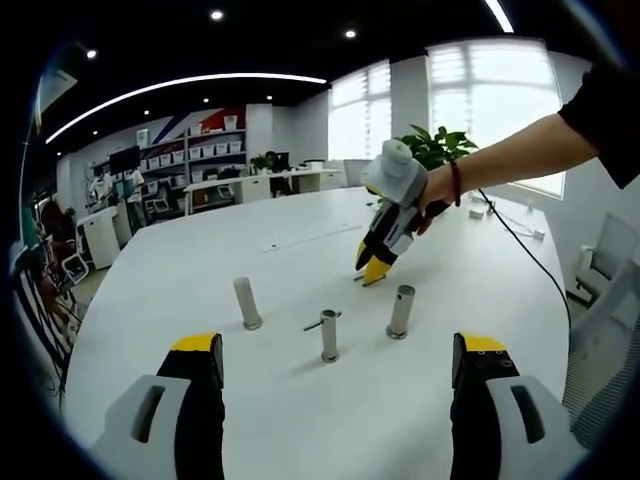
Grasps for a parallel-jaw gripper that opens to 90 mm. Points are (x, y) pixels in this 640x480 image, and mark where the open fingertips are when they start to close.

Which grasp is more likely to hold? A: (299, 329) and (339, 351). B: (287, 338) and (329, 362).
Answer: A

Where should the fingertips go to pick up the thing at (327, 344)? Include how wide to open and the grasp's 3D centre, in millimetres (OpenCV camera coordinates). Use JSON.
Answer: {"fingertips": [[312, 321], [338, 357]], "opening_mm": 54, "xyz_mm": [-8, 91, 187]}

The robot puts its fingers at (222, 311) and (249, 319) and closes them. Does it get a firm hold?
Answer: No

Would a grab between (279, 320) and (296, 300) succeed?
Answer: No

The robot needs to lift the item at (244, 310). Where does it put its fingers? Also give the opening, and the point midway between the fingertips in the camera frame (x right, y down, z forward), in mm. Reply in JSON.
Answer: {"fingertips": [[234, 298], [260, 304]], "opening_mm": 38, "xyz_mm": [-102, 70, 232]}

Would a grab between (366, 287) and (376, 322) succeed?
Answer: No

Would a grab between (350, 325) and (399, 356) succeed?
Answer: No

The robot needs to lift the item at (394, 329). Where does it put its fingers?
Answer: [[373, 311], [426, 310]]

